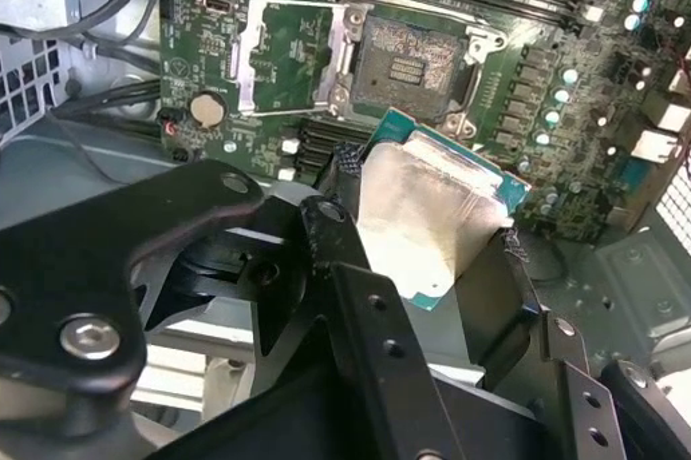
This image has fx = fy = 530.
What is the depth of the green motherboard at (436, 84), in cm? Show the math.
Physical size ~ 29.9 cm
Edges: (162, 84), (672, 84)
Apparent size = 672 - 162 = 510 px
Depth = focal length * physical size / apparent size = 530 * 29.9 / 510 = 31.1 cm
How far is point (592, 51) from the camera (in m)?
0.30
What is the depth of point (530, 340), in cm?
11.5
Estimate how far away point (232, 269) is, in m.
0.10
